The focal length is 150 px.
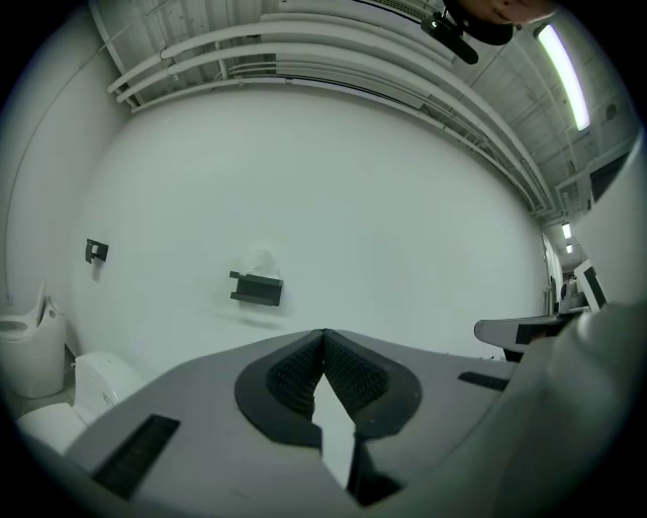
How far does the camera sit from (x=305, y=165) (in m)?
0.679

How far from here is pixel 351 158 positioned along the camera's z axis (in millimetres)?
730

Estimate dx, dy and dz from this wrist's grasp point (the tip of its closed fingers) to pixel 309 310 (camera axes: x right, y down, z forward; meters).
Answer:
(-0.054, 0.149, 0.441)

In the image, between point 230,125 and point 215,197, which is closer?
point 215,197

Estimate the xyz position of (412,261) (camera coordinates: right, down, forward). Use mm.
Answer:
(428, 25, 655)

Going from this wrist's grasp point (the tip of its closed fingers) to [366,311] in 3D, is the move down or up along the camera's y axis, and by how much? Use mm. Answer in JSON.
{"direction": "down", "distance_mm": 168}

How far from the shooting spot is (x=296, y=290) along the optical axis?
55.9 centimetres

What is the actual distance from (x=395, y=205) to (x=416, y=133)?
34.09 inches

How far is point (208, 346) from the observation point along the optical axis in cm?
46.2

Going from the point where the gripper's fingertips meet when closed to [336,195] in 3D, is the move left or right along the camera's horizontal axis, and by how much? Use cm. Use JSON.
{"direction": "right", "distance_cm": 5.6}

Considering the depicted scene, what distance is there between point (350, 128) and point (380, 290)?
3.191ft

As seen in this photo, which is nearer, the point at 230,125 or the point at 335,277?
the point at 335,277

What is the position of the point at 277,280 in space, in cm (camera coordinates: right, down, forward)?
(-14.3, 7.9, 47.3)

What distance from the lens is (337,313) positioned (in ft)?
1.845

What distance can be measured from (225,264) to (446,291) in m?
1.041

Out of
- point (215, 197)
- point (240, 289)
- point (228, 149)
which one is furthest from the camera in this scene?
point (228, 149)

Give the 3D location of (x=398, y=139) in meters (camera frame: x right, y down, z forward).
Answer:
(0.539, -0.824, 0.846)

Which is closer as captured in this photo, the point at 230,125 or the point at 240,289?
the point at 240,289

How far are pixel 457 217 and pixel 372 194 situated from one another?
2.086 feet

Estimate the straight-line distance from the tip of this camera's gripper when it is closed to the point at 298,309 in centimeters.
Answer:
46.9

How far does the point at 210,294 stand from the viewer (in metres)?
0.505

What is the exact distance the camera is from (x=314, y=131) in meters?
0.744

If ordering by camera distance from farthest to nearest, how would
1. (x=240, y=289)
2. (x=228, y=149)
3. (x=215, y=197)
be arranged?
(x=228, y=149)
(x=215, y=197)
(x=240, y=289)

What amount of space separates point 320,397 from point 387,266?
0.614m

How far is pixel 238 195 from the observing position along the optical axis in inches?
23.59

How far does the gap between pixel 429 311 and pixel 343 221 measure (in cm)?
59.2

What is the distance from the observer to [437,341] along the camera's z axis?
1.943ft
